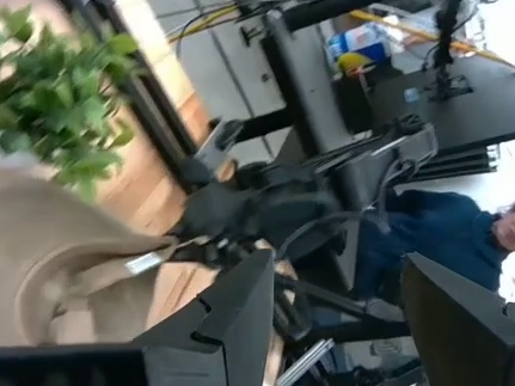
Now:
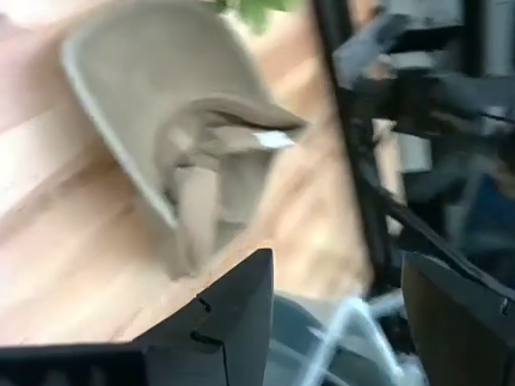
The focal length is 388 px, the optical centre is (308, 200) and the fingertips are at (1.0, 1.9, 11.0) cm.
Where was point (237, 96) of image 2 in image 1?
[96, 240]
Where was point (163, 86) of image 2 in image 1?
[22, 254]
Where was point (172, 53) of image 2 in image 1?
[24, 226]
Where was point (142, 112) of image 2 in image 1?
[4, 284]
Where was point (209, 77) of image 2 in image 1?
[66, 231]
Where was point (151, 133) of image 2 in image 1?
[16, 298]
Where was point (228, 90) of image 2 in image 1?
[86, 235]
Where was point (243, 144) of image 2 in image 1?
[110, 277]
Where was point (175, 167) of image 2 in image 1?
[51, 319]
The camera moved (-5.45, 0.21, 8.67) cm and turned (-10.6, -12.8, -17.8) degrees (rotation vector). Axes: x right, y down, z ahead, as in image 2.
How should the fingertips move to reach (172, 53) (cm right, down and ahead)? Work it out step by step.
Same point in image 1: (24, 226)
Lens distortion: small
Corrected for the turn = (24, 226) rotated by (10.6, 12.8, 17.8) degrees = (150, 89)
Parallax in y = 89 - 53 = 36 px
Pixels from centre = 89 - 200 = -111 px
Depth = (focal length * move down - pixels from centre * move ahead) / parallax = (388 * 0.21 - (-111) * 8.67) / 36 = (81.48 - (-962.37)) / 36 = 1043.85 / 36 = 29.0 cm
Right of the camera: about -10.2 cm
Down from the camera: about -11.1 cm
From the fingertips = (right, down, depth) - fingertips = (-10.2, -11.1, 29.0) - (1.0, 1.9, 11.0) = (-11.2, -13.0, 18.0) cm
Between the fingers? no
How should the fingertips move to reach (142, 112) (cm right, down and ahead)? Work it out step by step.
Same point in image 1: (4, 284)
Lens distortion: small
Corrected for the turn = (4, 284) rotated by (10.6, 12.8, 17.8) degrees = (125, 134)
Parallax in y = 134 - 112 = 22 px
Pixels from centre = 134 - 200 = -66 px
Depth = (focal length * move down - pixels from centre * move ahead) / parallax = (388 * 0.21 - (-66) * 8.67) / 22 = (81.48 - (-572.22)) / 22 = 653.7 / 22 = 29.7 cm
Right of the camera = (x - centre x) * depth / focal length = (142 - 308) * 29.7 / 388 = -12.7 cm
Down from the camera = (y - centre y) * depth / focal length = (112 - 200) * 29.7 / 388 = -6.7 cm
From the fingertips = (right, down, depth) - fingertips = (-12.7, -6.7, 29.7) - (1.0, 1.9, 11.0) = (-13.7, -8.6, 18.7) cm
Between the fingers? no
